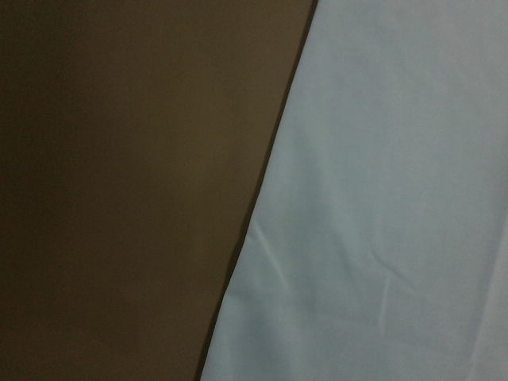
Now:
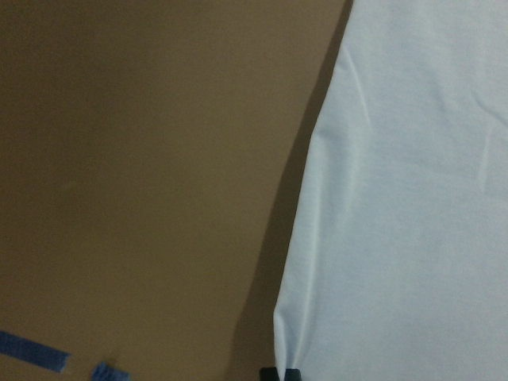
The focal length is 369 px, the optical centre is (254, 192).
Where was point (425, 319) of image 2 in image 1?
out of view
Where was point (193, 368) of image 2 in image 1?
out of view
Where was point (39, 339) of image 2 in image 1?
out of view
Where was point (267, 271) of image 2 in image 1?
out of view
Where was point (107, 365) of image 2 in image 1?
out of view
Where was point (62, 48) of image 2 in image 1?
out of view
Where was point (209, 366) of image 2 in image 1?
out of view
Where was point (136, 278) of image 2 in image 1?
out of view
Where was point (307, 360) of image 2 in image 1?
out of view
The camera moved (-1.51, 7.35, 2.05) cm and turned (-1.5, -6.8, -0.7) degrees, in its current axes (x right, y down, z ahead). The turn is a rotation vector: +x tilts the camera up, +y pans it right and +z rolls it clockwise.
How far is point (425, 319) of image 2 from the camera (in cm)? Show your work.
In image 1: out of view, so can't triangulate
Depth ≈ 17.2 cm
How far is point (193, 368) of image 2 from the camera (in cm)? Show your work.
In image 1: out of view, so can't triangulate
Depth ≈ 16.9 cm
